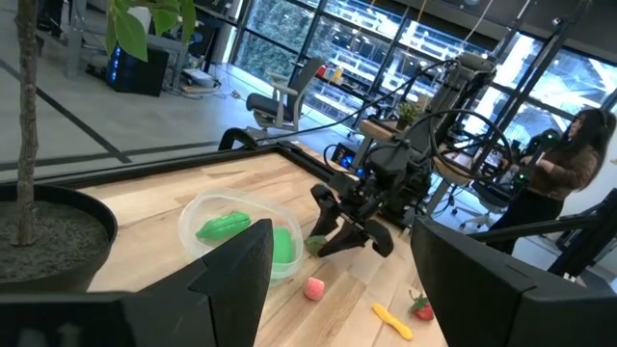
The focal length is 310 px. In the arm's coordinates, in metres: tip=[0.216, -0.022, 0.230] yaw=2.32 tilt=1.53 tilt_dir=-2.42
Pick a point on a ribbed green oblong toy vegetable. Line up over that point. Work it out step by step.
Ribbed green oblong toy vegetable: at (222, 227)
Spot straight below the gripper: below the picture
Offset right in the picture: about -0.047 m
Offset up in the picture: about 0.295 m
Picture right, in the arm's axes = (cos(yaw), sin(yaw)) = (cos(2.32), sin(2.32)) = (-0.681, 0.732)
Picture up, in the arm's axes = (-sin(yaw), cos(yaw)) = (-0.732, -0.681)
Move = offset right * picture right + offset up * picture up = -0.047 * (-0.681, 0.732) + 0.295 * (-0.732, -0.681) = (-0.184, -0.235) m
New position = tip + move = (0.216, -0.022) + (-0.184, -0.235) = (0.032, -0.257) m
Distance to move = sqrt((-0.184)^2 + (-0.235)^2) = 0.298 m
Lined up to begin with (within 0.02 m)? 0.298 >= 0.02, so no
